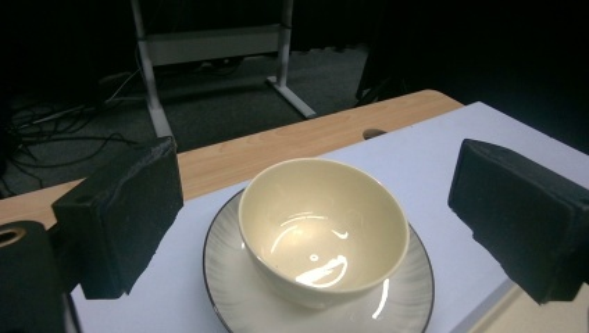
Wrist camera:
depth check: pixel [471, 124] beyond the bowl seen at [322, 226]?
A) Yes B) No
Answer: A
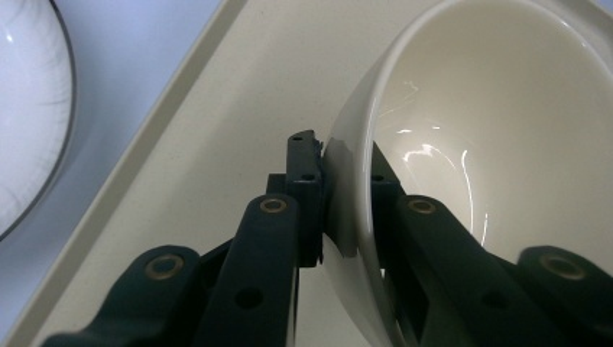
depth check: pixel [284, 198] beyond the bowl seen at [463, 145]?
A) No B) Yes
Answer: A
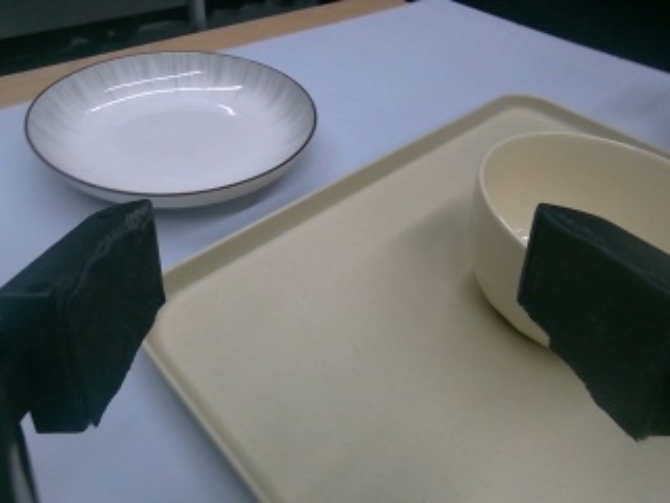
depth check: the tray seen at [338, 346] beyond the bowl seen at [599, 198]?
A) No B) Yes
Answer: A
